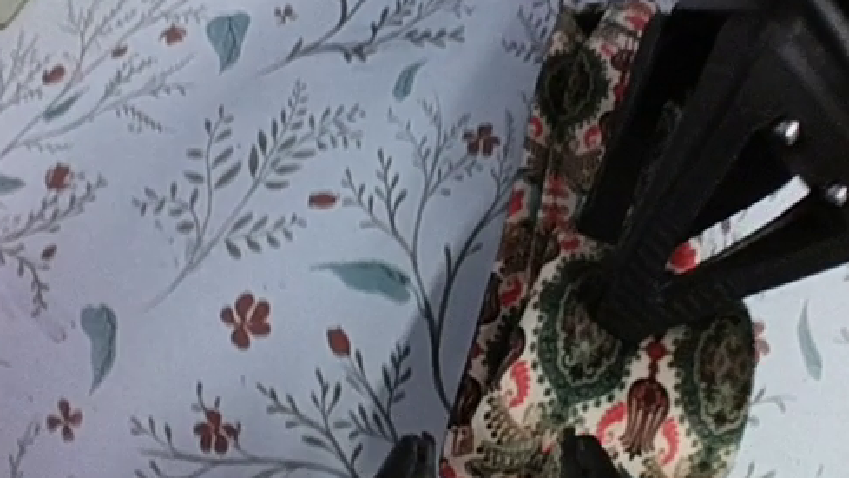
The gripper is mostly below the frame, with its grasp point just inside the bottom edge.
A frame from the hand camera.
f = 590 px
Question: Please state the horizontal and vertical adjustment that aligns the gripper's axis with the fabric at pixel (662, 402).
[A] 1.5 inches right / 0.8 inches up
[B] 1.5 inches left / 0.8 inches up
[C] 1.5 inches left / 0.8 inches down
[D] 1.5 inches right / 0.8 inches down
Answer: [D]

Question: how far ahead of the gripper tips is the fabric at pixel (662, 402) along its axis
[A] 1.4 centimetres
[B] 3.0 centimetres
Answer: [B]

